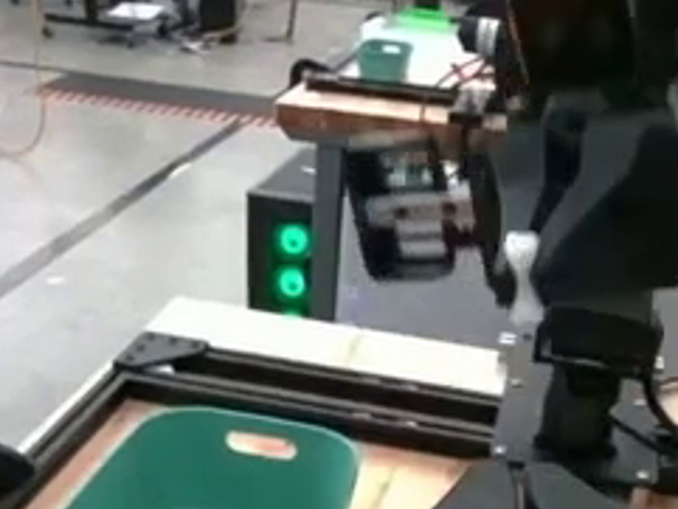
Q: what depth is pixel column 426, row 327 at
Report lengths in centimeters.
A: Close to 168.4 centimeters.
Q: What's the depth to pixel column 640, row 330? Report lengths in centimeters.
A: 64.3 centimeters, roughly.
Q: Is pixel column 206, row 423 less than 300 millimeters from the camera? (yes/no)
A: No
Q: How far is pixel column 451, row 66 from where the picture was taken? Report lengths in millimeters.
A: It's about 2020 millimeters away.
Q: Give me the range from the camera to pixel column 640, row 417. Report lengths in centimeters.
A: I'd estimate 71.6 centimeters.
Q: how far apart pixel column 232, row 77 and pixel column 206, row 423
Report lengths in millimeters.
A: Straight line: 5091 millimeters.
